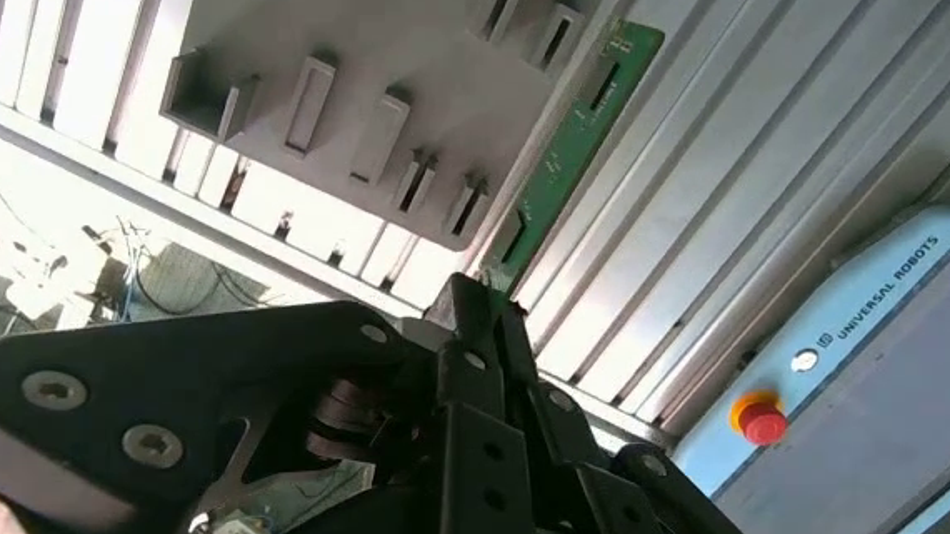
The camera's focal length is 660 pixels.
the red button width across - 31mm
